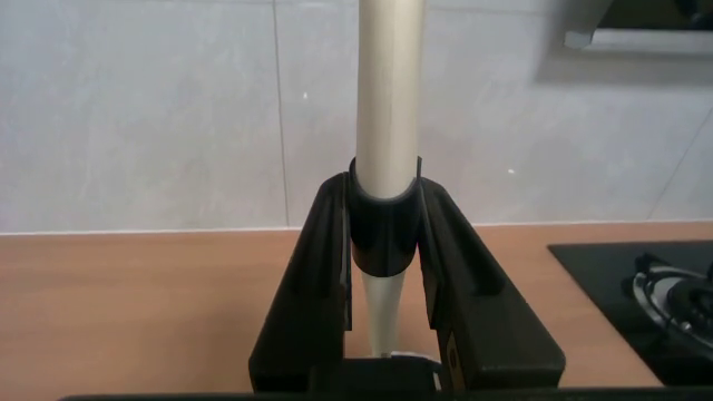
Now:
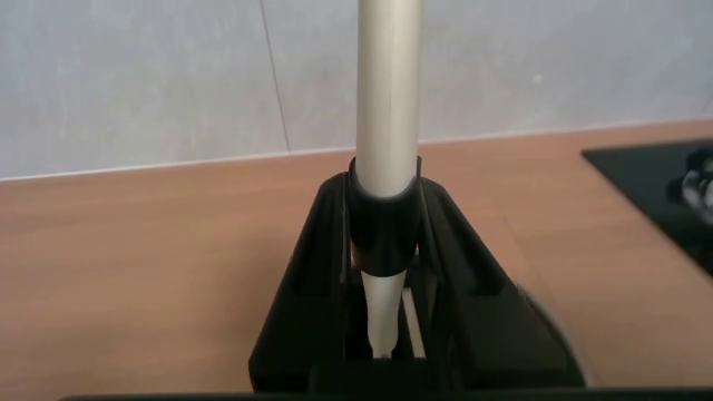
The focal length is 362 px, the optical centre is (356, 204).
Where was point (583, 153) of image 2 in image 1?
[549, 247]
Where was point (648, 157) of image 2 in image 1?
[605, 255]
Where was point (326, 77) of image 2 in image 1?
[328, 166]
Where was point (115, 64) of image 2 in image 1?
[141, 140]
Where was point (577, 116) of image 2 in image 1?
[544, 213]
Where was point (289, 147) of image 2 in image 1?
[288, 222]
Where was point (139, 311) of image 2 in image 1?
[139, 379]
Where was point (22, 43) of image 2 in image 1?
[63, 118]
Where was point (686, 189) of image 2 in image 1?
[636, 289]
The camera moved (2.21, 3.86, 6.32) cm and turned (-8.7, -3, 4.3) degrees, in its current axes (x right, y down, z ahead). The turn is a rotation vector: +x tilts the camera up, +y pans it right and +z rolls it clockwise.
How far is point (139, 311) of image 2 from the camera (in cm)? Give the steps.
Match in image 1: (139, 379)
Lens distortion: small
Without the rotation = (139, 379) rotated by (8.7, 3, -4.3) degrees = (186, 325)
Shift in x = 186 - 139 = 47 px
Pixels from centre = 186 - 356 = -170 px
Depth = (focal length * move right - pixels from centre * move ahead) / shift = (362 * 2.21 - (-170) * 6.32) / 47 = (800.02 - (-1074.4)) / 47 = 1874.42 / 47 = 39.9 cm
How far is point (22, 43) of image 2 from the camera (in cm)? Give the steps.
Match in image 1: (63, 118)
Lens distortion: small
Without the rotation = (63, 118) rotated by (8.7, 3, -4.3) degrees = (74, 84)
Shift in x = 74 - 22 = 52 px
Pixels from centre = 74 - 356 = -282 px
Depth = (focal length * move right - pixels from centre * move ahead) / shift = (362 * 2.21 - (-282) * 6.32) / 52 = (800.02 - (-1782.24)) / 52 = 2582.26 / 52 = 49.7 cm
